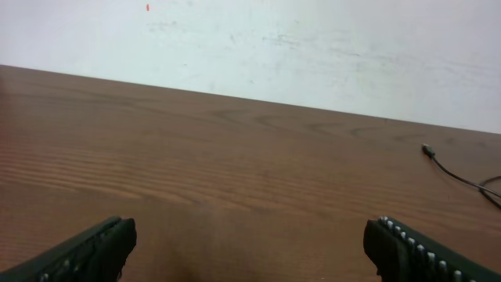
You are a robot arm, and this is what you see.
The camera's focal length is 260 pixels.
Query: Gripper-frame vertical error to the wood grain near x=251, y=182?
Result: Shift 14.0 centimetres down.
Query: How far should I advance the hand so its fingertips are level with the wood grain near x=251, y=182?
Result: 22.7 centimetres or so.
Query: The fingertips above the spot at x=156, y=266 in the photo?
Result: Yes.
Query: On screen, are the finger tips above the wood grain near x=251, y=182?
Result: No.
